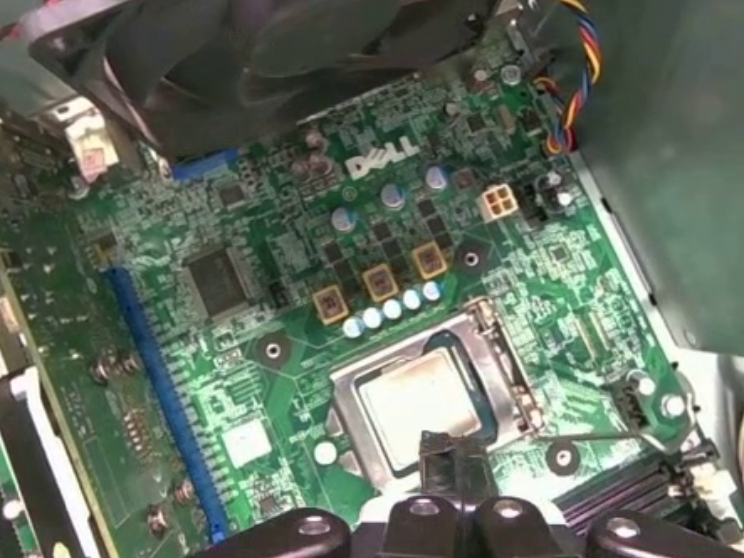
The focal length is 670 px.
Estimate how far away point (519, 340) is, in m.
0.234
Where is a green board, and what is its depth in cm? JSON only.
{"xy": [551, 276], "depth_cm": 23.9}
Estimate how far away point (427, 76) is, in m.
0.246
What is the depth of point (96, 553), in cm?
14.7
